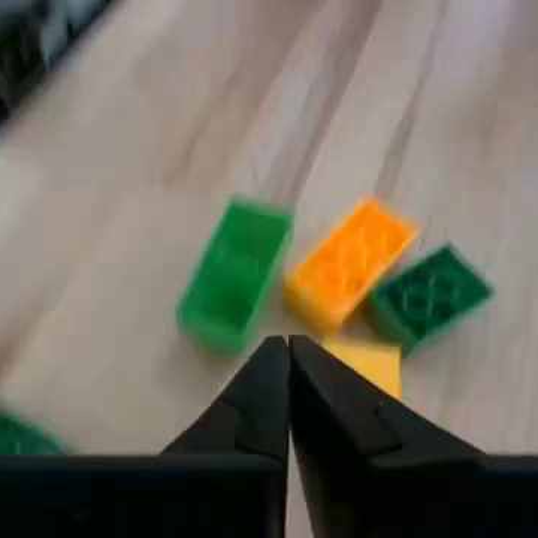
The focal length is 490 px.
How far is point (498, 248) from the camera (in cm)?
25.5
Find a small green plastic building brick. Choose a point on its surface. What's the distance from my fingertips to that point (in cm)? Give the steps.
Where the fingertips would meet: at (282, 355), depth: about 10.9 cm
Small green plastic building brick: at (438, 290), depth: about 22.4 cm
Forward = object depth - fingertip depth = 22.4 - 10.9 = 11.5 cm
Right of the fingertips: about 8.4 cm
Down from the fingertips: about -1.0 cm
Distance = sqrt(forward^2 + right^2 + down^2) = sqrt(11.5^2 + 8.4^2 + (-1.0)^2) = 14.3 cm
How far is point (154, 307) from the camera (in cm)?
24.1
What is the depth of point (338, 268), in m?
0.222
